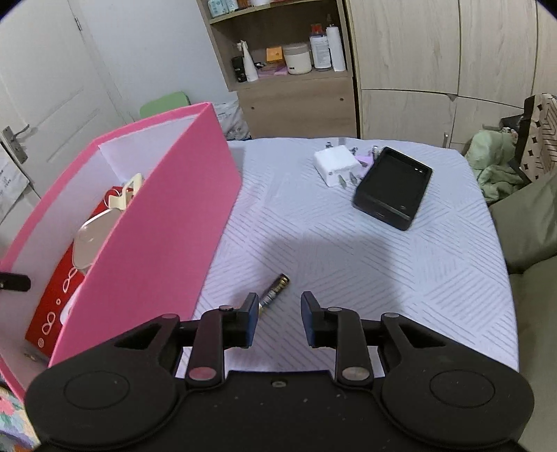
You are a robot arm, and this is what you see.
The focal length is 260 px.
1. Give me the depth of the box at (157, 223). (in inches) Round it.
From the viewpoint of this photo, the box at (157, 223) is 7in away.
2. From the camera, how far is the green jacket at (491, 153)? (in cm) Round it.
The range from the camera to the green jacket at (491, 153) is 69cm.
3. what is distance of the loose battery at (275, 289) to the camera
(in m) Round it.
The distance from the camera to the loose battery at (275, 289) is 0.21m.
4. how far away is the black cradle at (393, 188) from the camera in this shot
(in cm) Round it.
Seen from the camera, the black cradle at (393, 188) lies at a depth of 23cm.
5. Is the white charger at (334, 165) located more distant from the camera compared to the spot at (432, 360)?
Yes
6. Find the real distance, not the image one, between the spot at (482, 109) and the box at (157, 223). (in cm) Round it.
The distance from the spot at (482, 109) to the box at (157, 223) is 113cm.
